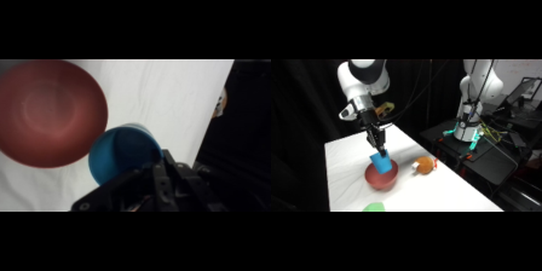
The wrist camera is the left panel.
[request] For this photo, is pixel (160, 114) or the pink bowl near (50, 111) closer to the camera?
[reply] Going with the pink bowl near (50, 111).
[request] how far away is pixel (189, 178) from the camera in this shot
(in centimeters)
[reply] It's roughly 9.5 centimeters from the lens.
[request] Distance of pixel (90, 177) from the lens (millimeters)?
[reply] That's 380 millimeters.
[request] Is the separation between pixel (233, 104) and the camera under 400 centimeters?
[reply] yes
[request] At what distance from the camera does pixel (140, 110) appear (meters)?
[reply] Pixel (140, 110) sits about 0.404 meters away.
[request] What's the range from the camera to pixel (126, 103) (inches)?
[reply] 14.4 inches.
